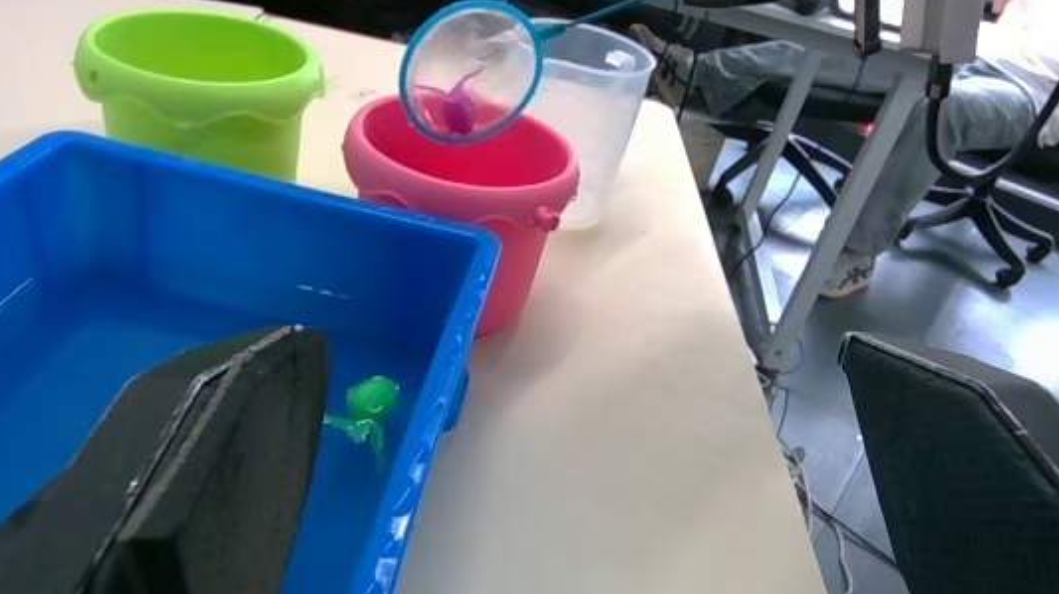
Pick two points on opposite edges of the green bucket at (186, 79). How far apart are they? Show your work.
True span ≈ 10.0 cm
Edges: (76, 52), (303, 109)
Apparent span = √((303 − 76)² + (109 − 52)²) = 234 px
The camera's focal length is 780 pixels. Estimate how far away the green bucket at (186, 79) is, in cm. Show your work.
Depth = focal length × true span / apparent span = 780 × 10.0 / 234 = 33.3 cm
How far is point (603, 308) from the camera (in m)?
0.41
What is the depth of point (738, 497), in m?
0.32
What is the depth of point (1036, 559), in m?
0.06
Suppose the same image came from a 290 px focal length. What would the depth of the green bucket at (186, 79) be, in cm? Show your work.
Depth = focal length × true span / apparent span = 290 × 10.0 / 234 = 12.4 cm
